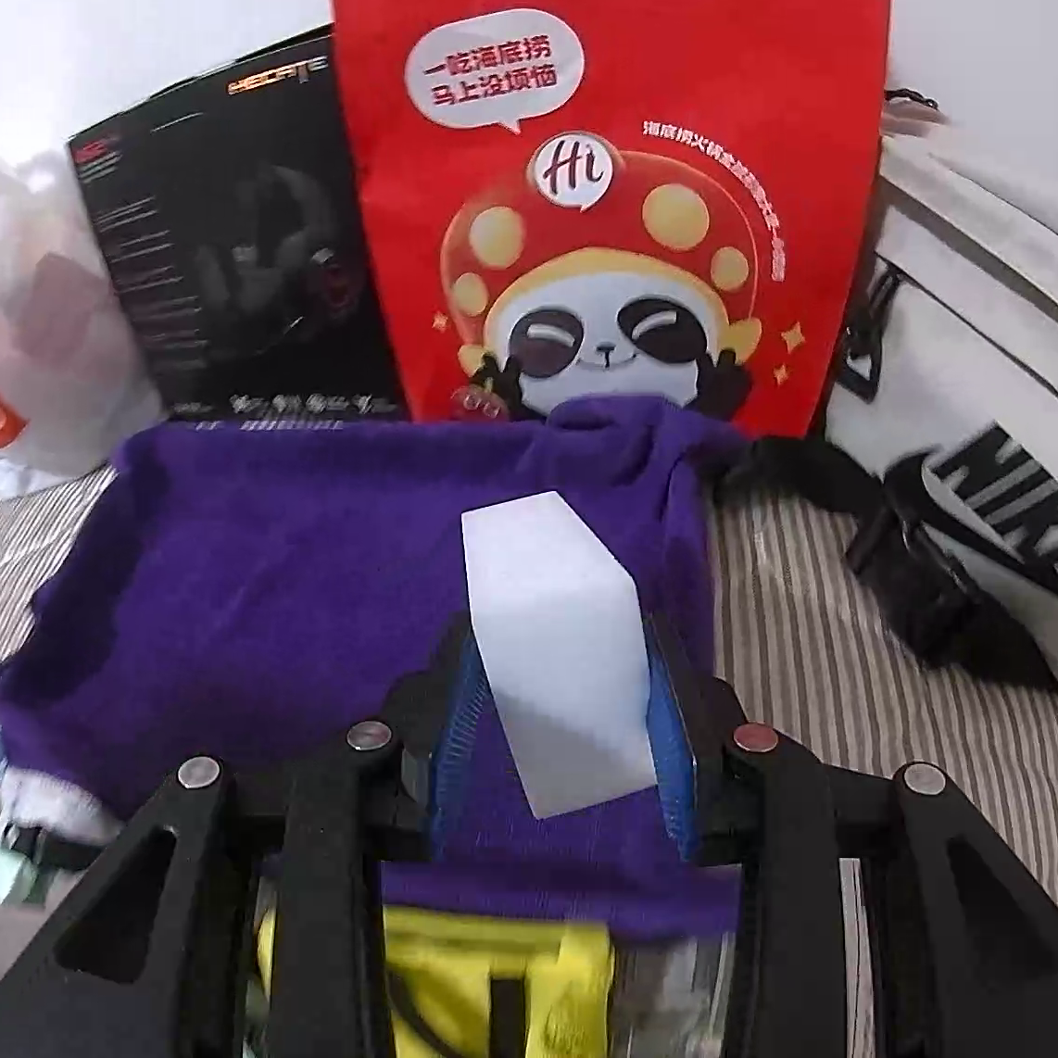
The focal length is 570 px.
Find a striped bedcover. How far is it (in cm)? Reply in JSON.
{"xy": [779, 658], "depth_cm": 22.5}
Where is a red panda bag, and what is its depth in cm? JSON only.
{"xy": [614, 123], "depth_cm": 19.8}
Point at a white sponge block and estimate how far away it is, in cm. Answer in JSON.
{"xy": [552, 604], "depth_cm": 9.9}
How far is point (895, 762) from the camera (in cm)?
18.4
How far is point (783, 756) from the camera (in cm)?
7.3
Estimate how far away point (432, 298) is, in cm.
26.8
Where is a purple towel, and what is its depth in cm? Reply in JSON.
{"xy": [244, 596], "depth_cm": 25.2}
